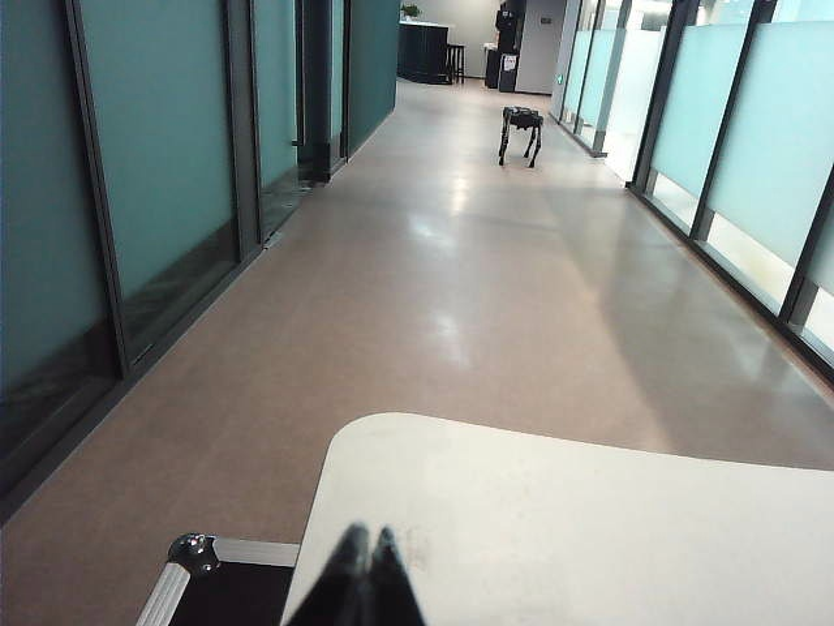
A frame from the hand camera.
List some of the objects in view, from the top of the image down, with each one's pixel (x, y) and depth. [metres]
1. black coffee machine: [508, 42]; 7.887 m
2. black bar stool: [455, 52]; 8.111 m
3. black robot dog: [523, 118]; 5.246 m

